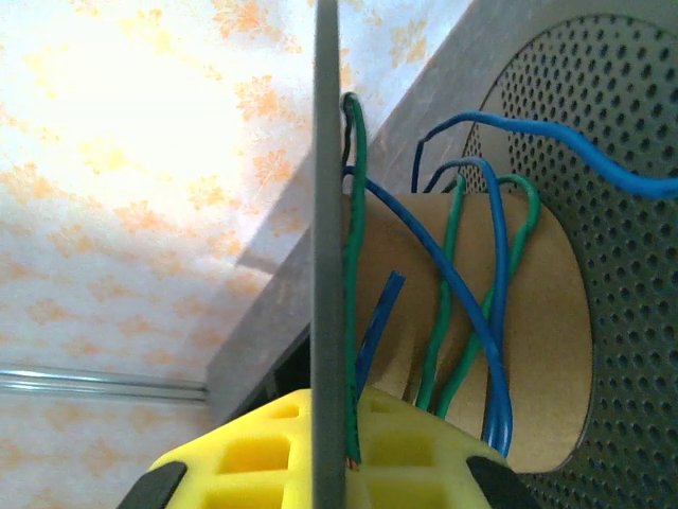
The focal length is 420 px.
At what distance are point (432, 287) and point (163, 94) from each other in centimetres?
44.7

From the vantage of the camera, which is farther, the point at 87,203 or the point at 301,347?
the point at 87,203

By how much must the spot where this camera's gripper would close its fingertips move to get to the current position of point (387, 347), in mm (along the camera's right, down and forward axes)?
(12, -12, 8)

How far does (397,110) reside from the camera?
0.53 meters

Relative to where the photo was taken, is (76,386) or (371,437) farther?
(76,386)

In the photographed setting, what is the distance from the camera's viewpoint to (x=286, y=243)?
0.64 m

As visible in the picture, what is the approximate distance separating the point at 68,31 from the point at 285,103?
0.22 metres

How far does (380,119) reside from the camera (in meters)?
0.54

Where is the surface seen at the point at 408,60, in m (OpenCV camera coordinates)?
(0.090, -0.234, 0.500)

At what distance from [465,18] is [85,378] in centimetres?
78.9

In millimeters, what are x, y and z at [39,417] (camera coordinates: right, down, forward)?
(-464, 255, 651)

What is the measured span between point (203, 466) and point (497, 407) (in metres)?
0.07

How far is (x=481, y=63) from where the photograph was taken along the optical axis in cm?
43.5

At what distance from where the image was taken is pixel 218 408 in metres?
0.71

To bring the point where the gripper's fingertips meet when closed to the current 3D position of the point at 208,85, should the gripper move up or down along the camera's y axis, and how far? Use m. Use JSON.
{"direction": "up", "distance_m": 0.223}

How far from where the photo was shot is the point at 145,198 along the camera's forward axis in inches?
20.93

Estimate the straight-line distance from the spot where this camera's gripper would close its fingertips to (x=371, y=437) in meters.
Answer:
0.02

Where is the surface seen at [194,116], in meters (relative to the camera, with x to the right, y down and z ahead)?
(-0.161, -0.161, 0.478)

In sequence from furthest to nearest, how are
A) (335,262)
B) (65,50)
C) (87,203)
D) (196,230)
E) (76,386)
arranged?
1. (76,386)
2. (196,230)
3. (87,203)
4. (65,50)
5. (335,262)

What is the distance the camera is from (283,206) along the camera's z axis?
0.60 m

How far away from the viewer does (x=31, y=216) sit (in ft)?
1.66

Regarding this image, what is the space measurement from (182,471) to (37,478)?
2.391 feet

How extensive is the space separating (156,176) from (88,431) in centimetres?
45.7

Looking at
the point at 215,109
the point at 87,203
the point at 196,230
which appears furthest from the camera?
the point at 196,230

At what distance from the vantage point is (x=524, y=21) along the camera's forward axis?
40.2 centimetres

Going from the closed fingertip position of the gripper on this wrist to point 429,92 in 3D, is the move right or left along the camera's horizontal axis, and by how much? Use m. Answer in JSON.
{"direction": "right", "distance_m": 0.111}

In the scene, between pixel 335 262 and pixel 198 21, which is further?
pixel 198 21
